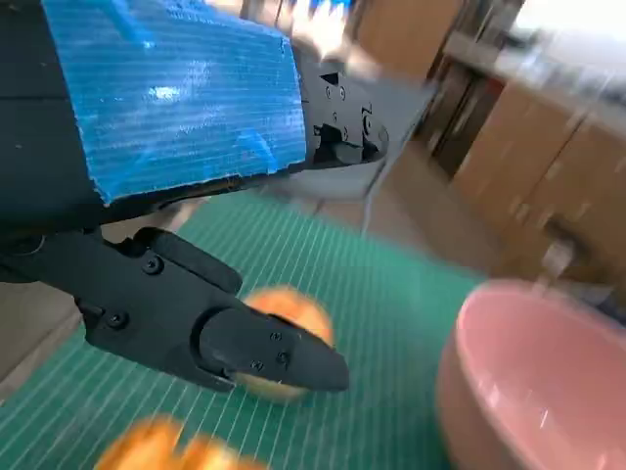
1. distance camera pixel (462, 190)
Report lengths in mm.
Depth: 2631 millimetres.
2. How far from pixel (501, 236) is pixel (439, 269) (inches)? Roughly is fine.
About 79 inches.
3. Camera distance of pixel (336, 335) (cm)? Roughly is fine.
Close to 33 centimetres.
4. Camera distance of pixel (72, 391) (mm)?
225 millimetres.
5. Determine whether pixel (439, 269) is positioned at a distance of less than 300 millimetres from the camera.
no
